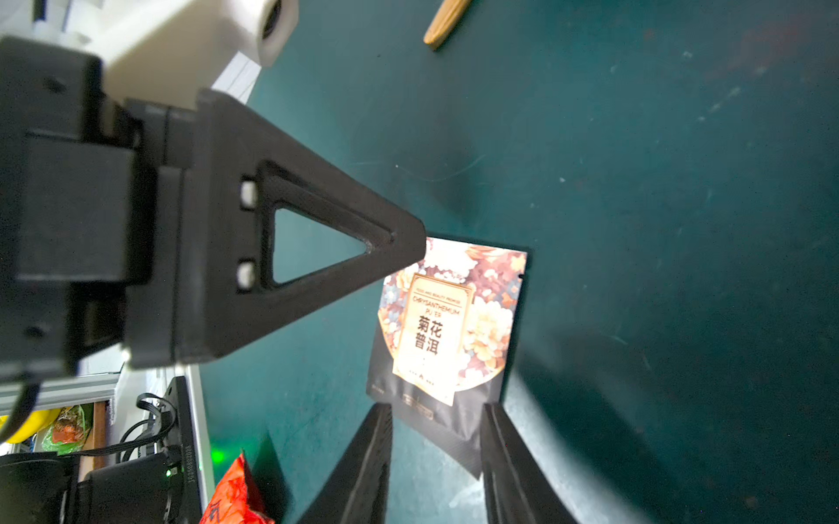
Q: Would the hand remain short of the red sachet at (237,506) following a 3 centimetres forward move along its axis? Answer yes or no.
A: yes
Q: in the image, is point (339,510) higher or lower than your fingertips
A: lower
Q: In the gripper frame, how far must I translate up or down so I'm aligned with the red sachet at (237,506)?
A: 14.1 centimetres down
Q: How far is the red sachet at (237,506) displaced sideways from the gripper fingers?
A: 12.9 centimetres left
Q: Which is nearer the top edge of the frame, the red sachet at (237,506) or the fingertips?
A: the fingertips
